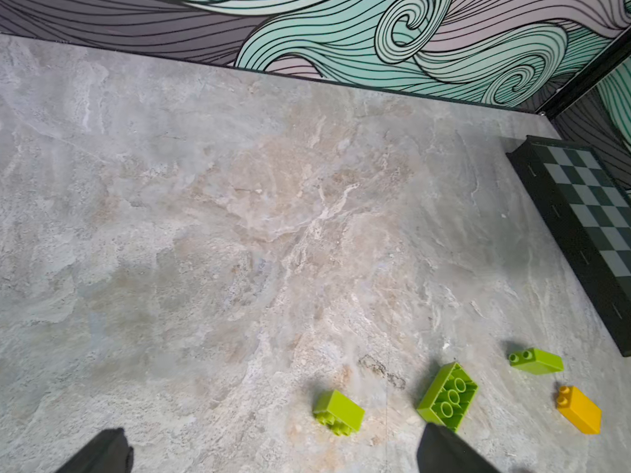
Question: For someone standing across from the camera and looking straight back at it, is the yellow brick at [576, 406] to the right or left of the small lime brick at [337, 412]?
Options: left | right
Answer: left

Question: Suppose the yellow brick at [576, 406] and the small lime brick at [337, 412] trade spots. Would the yellow brick at [576, 406] then be the one farther right in the image?
Options: yes | no
Answer: no

